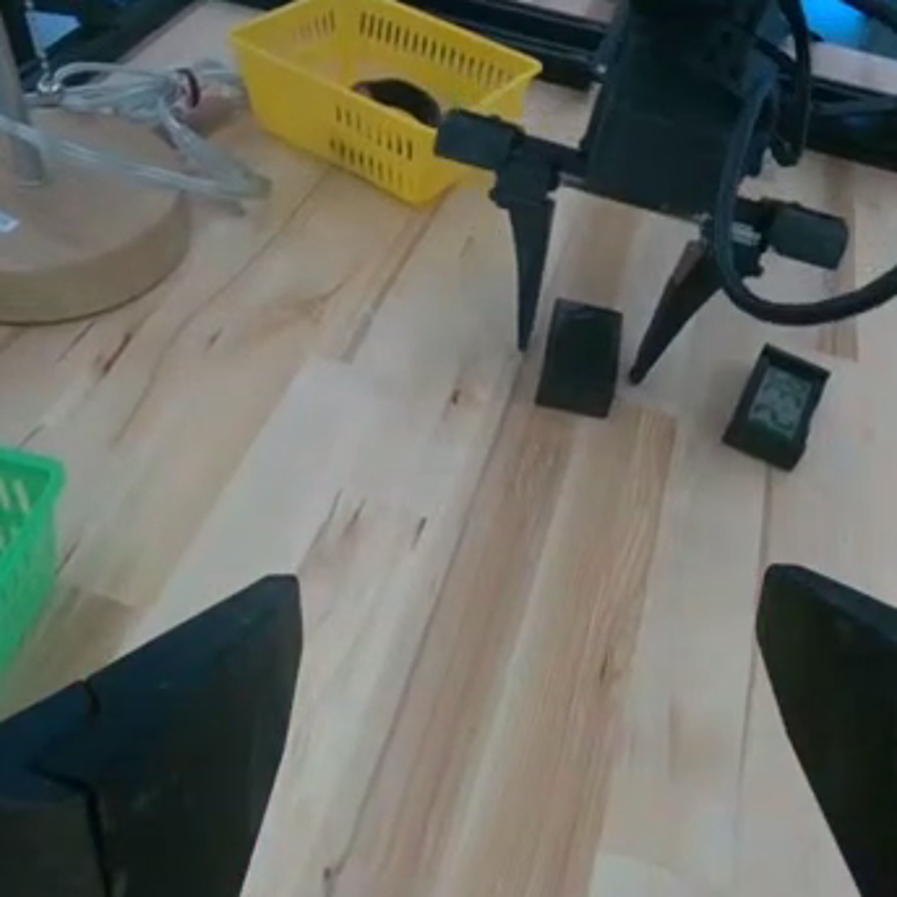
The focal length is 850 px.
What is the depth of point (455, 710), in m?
0.30
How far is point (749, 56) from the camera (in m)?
0.33
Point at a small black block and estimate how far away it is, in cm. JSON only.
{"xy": [582, 342], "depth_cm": 40.9}
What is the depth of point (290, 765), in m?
0.28
